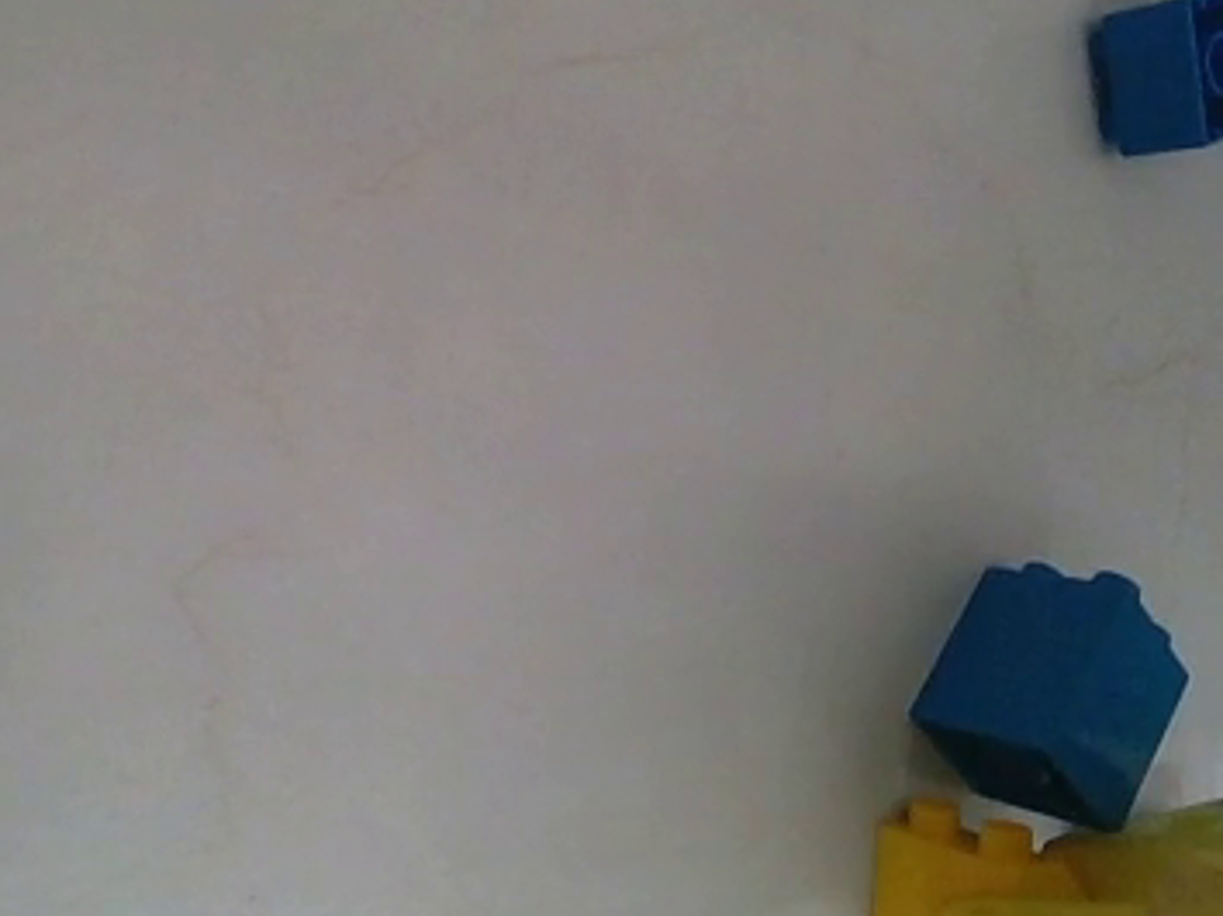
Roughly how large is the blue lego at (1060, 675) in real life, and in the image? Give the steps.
Real span ≈ 5.0 cm
Endpoints: (999, 799), (1112, 573)
Span in the image = √((1112 − 999)² + (799 − 573)²) = 253 px
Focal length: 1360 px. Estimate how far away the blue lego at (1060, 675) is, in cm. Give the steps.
Depth = focal length × real span ÷ span in the image = 1360 × 5.0 ÷ 253 = 26.9 cm
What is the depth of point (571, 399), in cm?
22.4
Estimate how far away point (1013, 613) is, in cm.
27.3
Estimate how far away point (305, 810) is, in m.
0.200
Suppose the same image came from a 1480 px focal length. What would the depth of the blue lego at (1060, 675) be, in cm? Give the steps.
Depth = focal length × real span ÷ span in the image = 1480 × 5.0 ÷ 253 = 29.2 cm
